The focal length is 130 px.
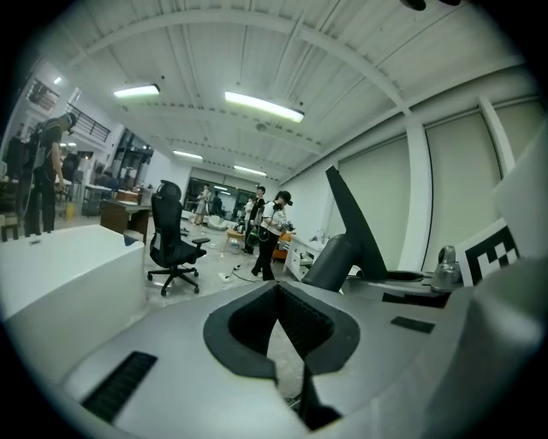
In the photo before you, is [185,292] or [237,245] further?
[237,245]

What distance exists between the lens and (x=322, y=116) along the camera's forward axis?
6.019 ft

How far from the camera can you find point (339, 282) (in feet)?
0.380

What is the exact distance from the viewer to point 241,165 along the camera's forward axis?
15.025 ft

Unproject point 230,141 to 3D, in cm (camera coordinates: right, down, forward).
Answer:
(-134.9, -225.5, 340.5)

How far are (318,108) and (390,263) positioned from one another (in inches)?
97.87

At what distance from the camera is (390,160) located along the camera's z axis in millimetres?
1432

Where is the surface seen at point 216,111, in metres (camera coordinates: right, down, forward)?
(-1.253, -2.197, 2.119)

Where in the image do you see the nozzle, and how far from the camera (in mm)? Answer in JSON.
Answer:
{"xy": [353, 227], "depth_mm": 148}

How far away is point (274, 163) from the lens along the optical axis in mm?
4518

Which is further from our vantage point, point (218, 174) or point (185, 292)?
point (218, 174)

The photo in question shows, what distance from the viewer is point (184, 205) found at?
15.418ft

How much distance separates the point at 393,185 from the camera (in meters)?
1.377

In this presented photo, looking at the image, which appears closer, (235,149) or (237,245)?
(237,245)

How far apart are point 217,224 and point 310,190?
12.640 ft

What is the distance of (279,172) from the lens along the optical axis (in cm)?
478.4

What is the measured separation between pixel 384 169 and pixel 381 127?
69.2cm

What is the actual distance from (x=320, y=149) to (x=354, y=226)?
3.172 meters
